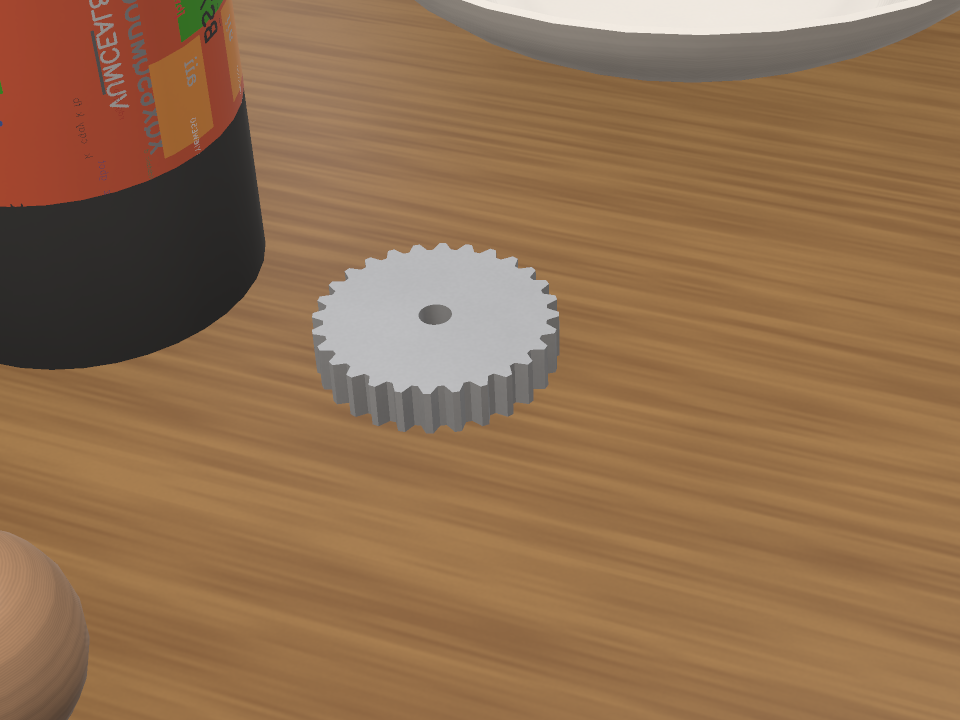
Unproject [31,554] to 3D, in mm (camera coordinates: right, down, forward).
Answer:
(-69, 30, 278)

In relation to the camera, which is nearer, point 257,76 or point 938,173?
point 938,173

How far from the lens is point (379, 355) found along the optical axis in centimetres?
35.1

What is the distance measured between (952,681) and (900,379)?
0.254 ft

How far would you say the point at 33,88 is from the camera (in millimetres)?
327

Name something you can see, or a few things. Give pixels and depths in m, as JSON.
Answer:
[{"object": "gear", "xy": [436, 337], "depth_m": 0.354}]

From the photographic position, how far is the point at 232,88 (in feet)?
1.187

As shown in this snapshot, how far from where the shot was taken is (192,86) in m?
0.346

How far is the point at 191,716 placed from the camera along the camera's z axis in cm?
29.5

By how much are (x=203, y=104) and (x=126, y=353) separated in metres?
0.054

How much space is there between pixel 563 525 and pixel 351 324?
6.4cm

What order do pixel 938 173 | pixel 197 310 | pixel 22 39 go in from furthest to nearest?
pixel 938 173, pixel 197 310, pixel 22 39

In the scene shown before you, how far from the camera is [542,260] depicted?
0.390 m

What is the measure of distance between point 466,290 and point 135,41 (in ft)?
0.272

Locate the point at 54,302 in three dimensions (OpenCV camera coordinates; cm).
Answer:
(-8.4, -1.1, 35.7)

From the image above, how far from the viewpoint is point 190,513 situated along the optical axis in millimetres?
332

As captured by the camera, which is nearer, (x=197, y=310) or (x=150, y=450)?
(x=150, y=450)

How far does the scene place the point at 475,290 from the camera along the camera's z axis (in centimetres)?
36.6
